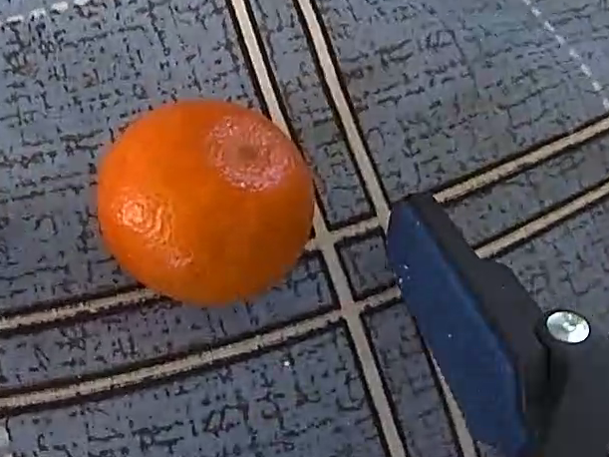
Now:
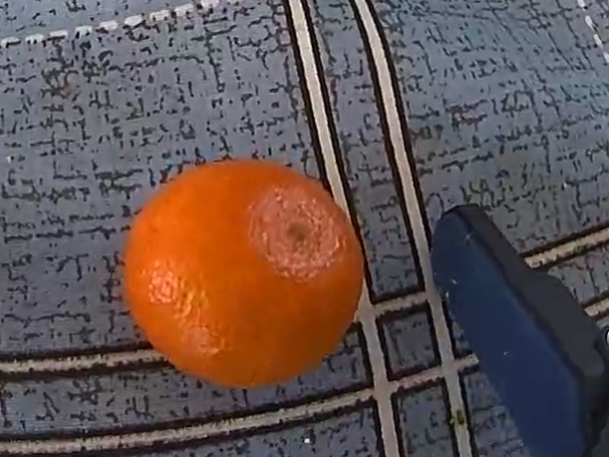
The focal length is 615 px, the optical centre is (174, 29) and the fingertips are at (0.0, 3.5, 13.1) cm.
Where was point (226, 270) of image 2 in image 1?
[185, 183]
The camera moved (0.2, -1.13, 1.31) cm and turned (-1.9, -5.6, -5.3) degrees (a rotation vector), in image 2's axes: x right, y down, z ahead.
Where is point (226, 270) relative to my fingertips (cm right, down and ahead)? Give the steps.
In image 1: (185, 183)
Lens distortion: too large to triangulate
Depth ~ 7.8 cm
Right of the camera ~ 0.7 cm
Down from the camera ~ 3.3 cm
Offset = (right, down, depth) - fingertips = (0.7, 3.3, 7.8) - (0.0, 3.5, 13.1) = (0.7, -0.2, -5.3) cm
Between the fingers? maybe
